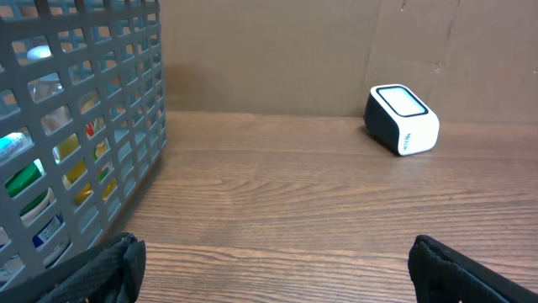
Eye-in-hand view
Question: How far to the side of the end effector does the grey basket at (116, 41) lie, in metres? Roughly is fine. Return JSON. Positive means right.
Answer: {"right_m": -0.14}

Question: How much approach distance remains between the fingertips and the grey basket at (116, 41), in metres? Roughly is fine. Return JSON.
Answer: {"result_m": 0.20}

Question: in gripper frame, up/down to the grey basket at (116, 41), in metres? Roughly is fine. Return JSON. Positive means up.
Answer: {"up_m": 0.05}

